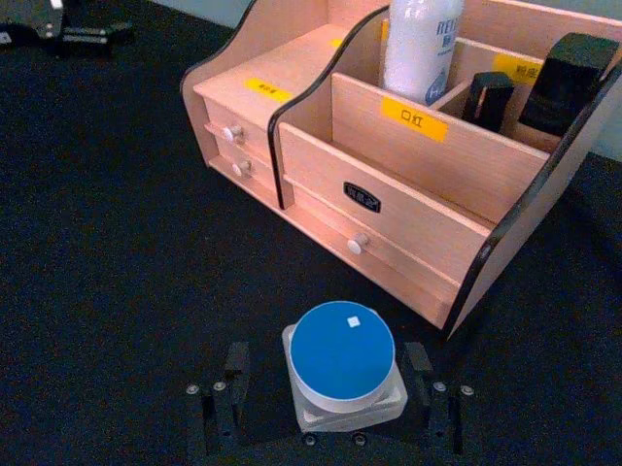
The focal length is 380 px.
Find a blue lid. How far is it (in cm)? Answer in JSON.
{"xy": [342, 349], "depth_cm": 19.0}
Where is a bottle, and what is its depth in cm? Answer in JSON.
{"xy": [424, 24], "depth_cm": 22.6}
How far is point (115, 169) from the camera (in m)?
0.397
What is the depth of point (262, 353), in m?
0.254
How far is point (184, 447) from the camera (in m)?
0.221
